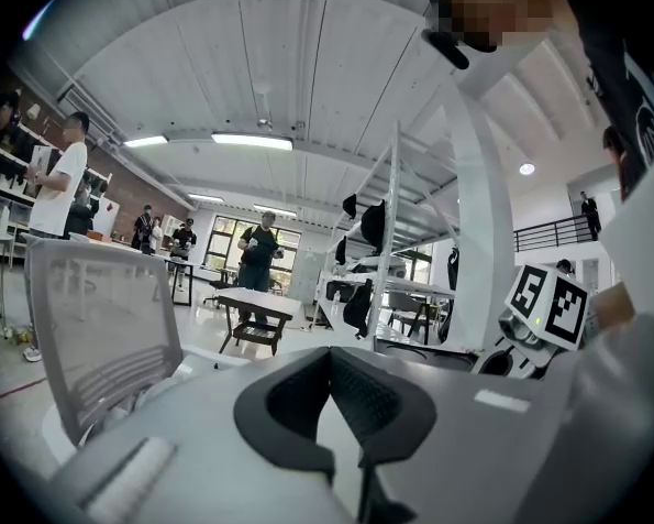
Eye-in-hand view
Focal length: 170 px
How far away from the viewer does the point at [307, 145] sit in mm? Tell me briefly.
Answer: The range from the camera to the point at [307, 145] is 2256 millimeters.
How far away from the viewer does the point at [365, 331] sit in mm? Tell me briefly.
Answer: The range from the camera to the point at [365, 331] is 720 millimeters.
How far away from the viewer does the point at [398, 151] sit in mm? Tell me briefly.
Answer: The range from the camera to the point at [398, 151] is 813 millimeters.
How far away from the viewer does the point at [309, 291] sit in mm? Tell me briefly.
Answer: The range from the camera to the point at [309, 291] is 5231 millimeters.
